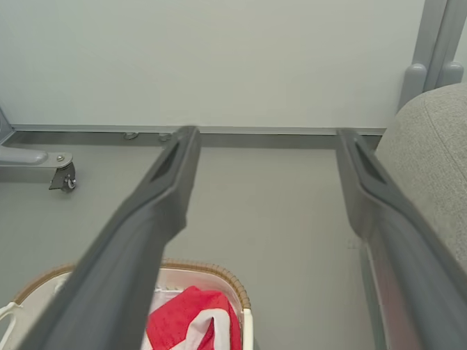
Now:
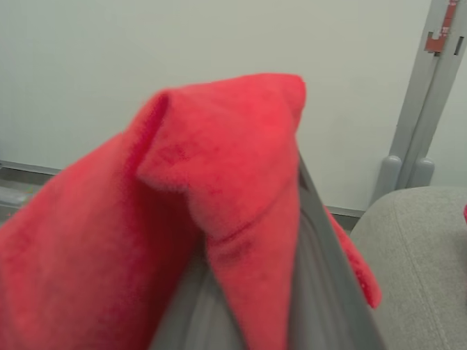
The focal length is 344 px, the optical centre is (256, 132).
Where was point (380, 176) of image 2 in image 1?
[403, 89]
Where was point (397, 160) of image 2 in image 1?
[422, 68]
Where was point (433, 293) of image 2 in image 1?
out of view
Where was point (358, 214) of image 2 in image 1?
[384, 130]
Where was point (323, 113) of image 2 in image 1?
[335, 25]
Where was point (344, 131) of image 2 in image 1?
[361, 42]
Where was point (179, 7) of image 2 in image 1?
out of view
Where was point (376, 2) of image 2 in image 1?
out of view
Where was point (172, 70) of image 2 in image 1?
out of view
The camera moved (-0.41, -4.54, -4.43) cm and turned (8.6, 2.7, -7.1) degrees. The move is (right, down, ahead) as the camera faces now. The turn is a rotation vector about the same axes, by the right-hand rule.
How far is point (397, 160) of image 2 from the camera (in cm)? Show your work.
Match in image 1: (422, 68)
Lens distortion: small
Corrected for the turn = (422, 68) rotated by (-8.6, -2.7, 7.1) degrees = (404, 140)
Shift in y = 140 - 160 = -20 px
Pixels from centre = 140 - 132 = 8 px
Depth = (focal length · move down - pixels from centre · move ahead) / shift = (344 · (-4.54) - 8 · (-4.43)) / (-20) = (-1561.76 - (-35.44)) / (-20) = -1526.32 / (-20) = 76.3 cm
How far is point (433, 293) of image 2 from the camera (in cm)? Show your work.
Match in image 1: out of view, so can't triangulate
Estimated depth ≈ 33.4 cm
